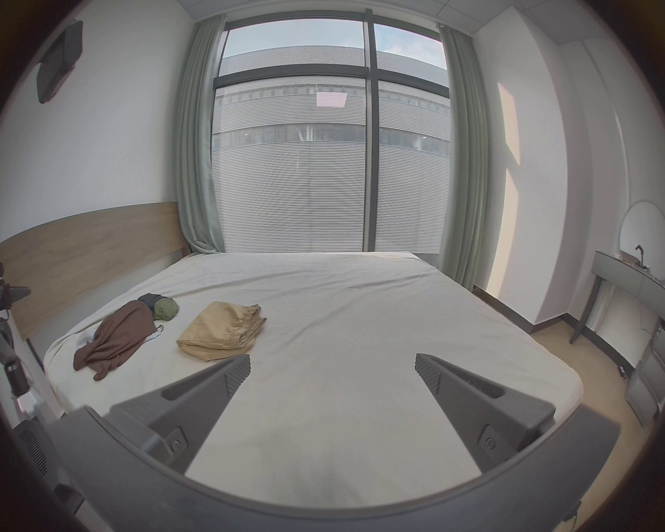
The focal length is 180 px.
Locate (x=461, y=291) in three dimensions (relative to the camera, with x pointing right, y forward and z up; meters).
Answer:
(0.666, 0.795, -0.129)

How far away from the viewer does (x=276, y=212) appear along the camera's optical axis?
147.4 cm

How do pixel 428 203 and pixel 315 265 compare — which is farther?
pixel 428 203

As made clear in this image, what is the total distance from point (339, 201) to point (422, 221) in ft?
2.45

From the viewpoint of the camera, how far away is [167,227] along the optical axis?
3.515 feet

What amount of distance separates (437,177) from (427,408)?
1679 millimetres

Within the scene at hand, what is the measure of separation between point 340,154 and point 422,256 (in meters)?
1.15

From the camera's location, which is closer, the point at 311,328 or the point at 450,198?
the point at 311,328

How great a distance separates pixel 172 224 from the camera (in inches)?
44.10

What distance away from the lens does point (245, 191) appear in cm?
139.4

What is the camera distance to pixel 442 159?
129.3 cm

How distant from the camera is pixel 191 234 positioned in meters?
1.24

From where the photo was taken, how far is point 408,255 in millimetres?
1398

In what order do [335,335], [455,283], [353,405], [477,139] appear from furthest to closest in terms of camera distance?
[477,139]
[455,283]
[335,335]
[353,405]

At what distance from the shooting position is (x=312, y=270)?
3.465ft

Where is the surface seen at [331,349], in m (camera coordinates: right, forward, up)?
(-0.001, 0.478, -0.233)

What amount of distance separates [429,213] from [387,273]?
852mm

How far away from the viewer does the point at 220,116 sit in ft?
3.78

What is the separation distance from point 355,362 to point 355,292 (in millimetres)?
394

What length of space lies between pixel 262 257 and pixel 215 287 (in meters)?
0.54

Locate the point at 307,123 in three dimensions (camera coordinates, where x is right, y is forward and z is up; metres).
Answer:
(-0.213, 1.266, 1.216)

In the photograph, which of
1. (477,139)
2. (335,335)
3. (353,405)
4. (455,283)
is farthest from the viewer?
(477,139)

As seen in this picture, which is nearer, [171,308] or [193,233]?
[171,308]
